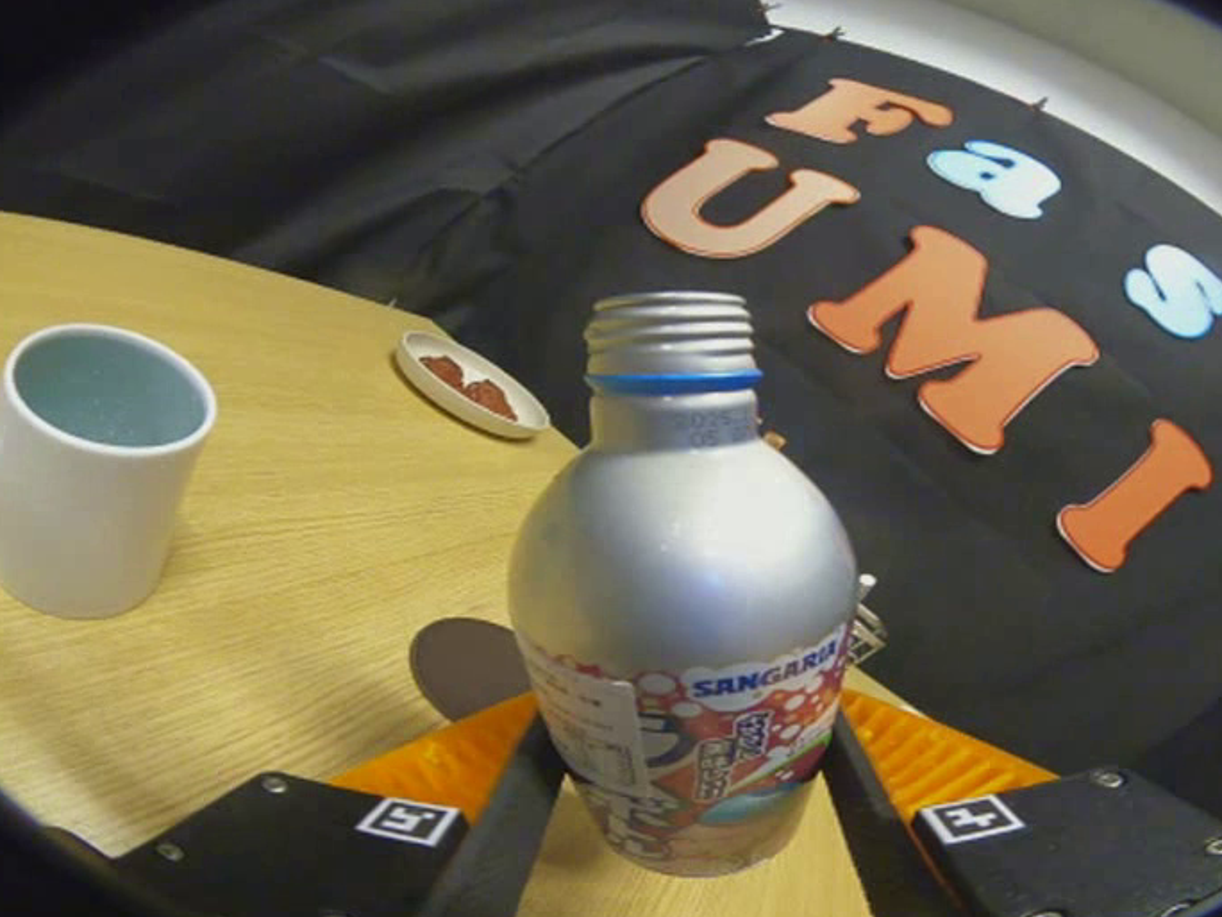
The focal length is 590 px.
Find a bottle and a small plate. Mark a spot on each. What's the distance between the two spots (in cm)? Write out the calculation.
Bottle: at (681, 560), depth ≈ 8.8 cm
Small plate: at (513, 429), depth ≈ 58.2 cm
Difference across the image ≈ 18.9 cm
Depth difference = 58.2 - 8.8 = 49.4 cm
Distance = √(difference across the image² + depth difference²) = √(18.9² + 49.4²) = 52.9 cm
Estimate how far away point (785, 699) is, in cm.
9.6
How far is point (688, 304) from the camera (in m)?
0.091
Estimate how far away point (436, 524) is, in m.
0.368
